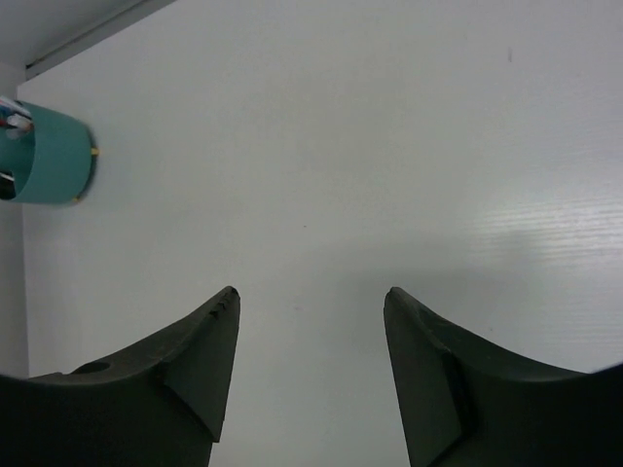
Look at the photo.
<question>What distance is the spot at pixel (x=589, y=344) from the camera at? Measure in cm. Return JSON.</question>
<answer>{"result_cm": 30.7}</answer>
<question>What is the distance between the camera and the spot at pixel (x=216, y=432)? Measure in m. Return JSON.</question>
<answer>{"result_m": 0.113}</answer>
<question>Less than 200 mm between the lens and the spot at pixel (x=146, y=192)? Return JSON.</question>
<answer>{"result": false}</answer>
